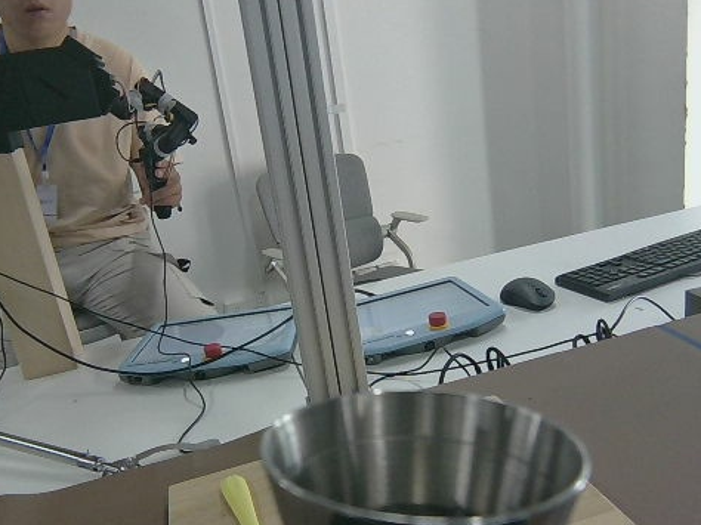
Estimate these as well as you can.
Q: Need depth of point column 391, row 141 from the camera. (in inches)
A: The camera is separated from point column 391, row 141 by 107.7 in.
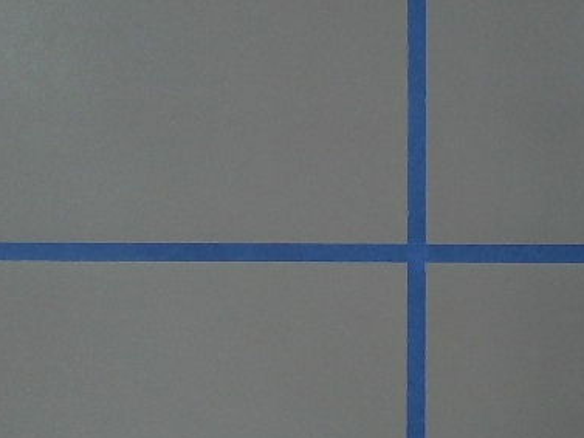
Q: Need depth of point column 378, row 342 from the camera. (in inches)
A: The camera is separated from point column 378, row 342 by 14.9 in.
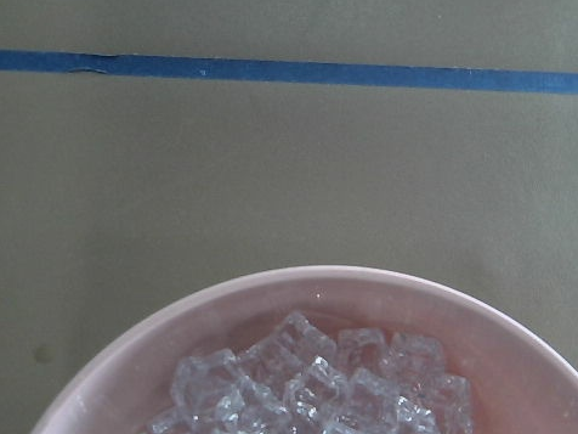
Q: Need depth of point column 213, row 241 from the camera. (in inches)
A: The camera is separated from point column 213, row 241 by 10.4 in.
